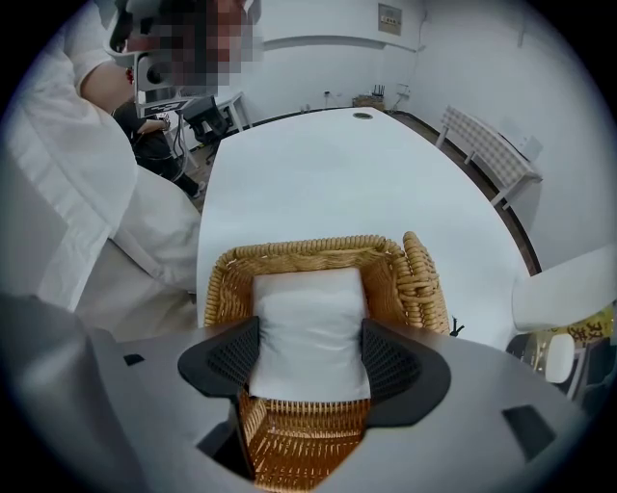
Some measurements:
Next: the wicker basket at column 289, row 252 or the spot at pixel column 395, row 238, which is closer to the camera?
Should be the wicker basket at column 289, row 252.
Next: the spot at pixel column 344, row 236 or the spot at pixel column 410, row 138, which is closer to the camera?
Should be the spot at pixel column 344, row 236.
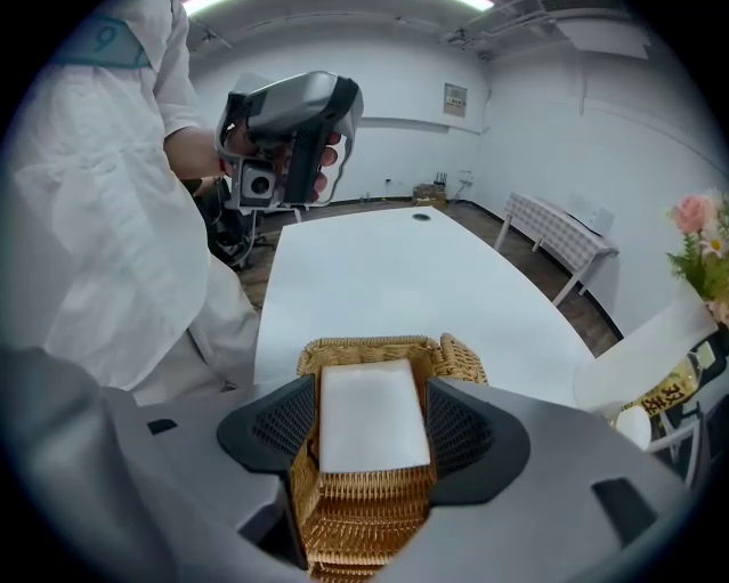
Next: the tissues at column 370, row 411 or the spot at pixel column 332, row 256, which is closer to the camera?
Should be the tissues at column 370, row 411.
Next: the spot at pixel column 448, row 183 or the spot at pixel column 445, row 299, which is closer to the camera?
Should be the spot at pixel column 445, row 299.
